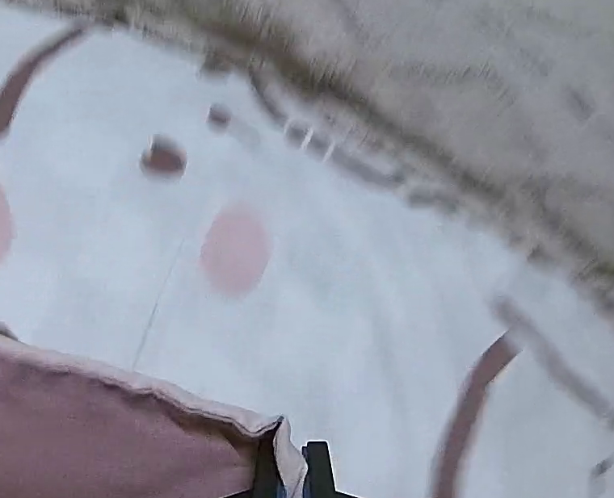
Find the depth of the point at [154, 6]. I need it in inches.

9.8

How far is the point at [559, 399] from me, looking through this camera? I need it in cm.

21.2

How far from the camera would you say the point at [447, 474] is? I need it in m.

0.156

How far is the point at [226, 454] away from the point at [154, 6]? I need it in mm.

238

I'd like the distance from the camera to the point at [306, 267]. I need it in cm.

18.4

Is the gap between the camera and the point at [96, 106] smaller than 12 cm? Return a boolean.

false

